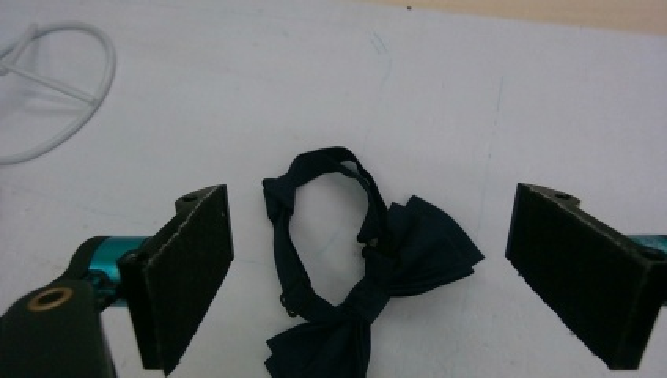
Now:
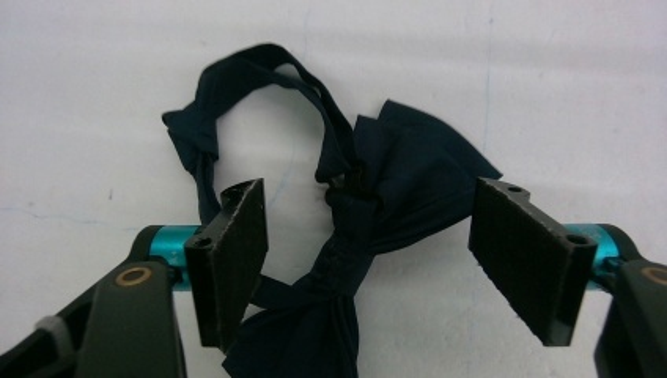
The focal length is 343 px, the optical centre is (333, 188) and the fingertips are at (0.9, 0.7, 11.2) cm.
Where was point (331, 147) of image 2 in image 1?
[371, 218]
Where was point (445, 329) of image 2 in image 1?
[434, 366]
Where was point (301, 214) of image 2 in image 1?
[342, 262]
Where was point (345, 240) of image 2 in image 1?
[371, 282]
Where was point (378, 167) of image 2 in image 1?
[401, 238]
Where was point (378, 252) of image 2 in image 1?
[393, 295]
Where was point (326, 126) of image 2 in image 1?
[370, 204]
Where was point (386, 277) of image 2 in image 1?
[395, 319]
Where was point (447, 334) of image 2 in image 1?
[435, 370]
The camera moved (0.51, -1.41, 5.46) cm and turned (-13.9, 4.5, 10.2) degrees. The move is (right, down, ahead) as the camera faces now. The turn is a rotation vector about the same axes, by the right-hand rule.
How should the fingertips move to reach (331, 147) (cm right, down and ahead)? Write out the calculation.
In image 1: (371, 218)
Lens distortion: small
With the camera's turn undone = (371, 218) rotated by (13.9, -4.5, -10.2) degrees = (341, 130)
Parallax in y = 130 − 147 = -17 px
Pixels from centre = 130 − 188 = -58 px
Depth = (focal length × move down − pixels from centre × move ahead) / parallax = (343 × (-1.41) − (-58) × 5.46) / (-17) = (-483.63 − (-316.68)) / (-17) = -166.95 / (-17) = 9.8 cm
Right of the camera = (x − centre x) × depth / focal length = (331 − 333) × 9.8 / 343 = -0.1 cm
Down from the camera = (y − centre y) × depth / focal length = (147 − 188) × 9.8 / 343 = -1.2 cm
From the fingertips = (right, down, depth) − fingertips = (-0.1, -1.2, 9.8) − (0.9, 0.7, 11.2) = (-1.0, -1.9, -1.4) cm
Would the fingertips close on that exact spot? no
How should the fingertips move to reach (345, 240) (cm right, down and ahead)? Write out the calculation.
In image 1: (371, 282)
Lens distortion: small
With the camera's turn undone = (371, 282) rotated by (13.9, -4.5, -10.2) degrees = (351, 191)
Parallax in y = 191 − 240 = -49 px
Pixels from centre = 191 − 188 = 3 px
Depth = (focal length × move down − pixels from centre × move ahead) / parallax = (343 × (-1.41) − 3 × 5.46) / (-49) = (-483.63 − 16.38) / (-49) = -500.01 / (-49) = 10.2 cm
Right of the camera = (x − centre x) × depth / focal length = (345 − 333) × 10.2 / 343 = 0.4 cm
Down from the camera = (y − centre y) × depth / focal length = (240 − 188) × 10.2 / 343 = 1.5 cm
From the fingertips = (right, down, depth) − fingertips = (0.4, 1.5, 10.2) − (0.9, 0.7, 11.2) = (-0.5, 0.8, -1.0) cm
Would the fingertips close on that exact spot? yes
